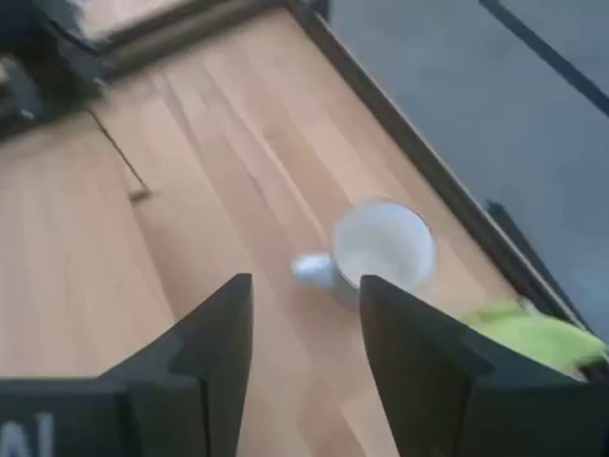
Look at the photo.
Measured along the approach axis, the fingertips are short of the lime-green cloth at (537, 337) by 25.4 cm.
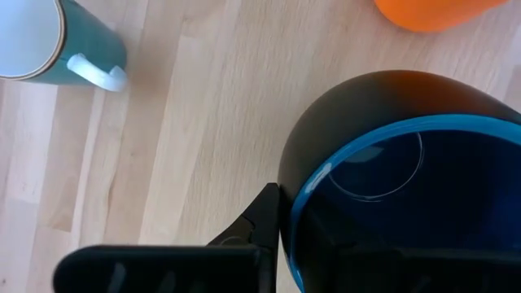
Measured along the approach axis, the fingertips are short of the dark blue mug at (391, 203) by 4.0 cm.
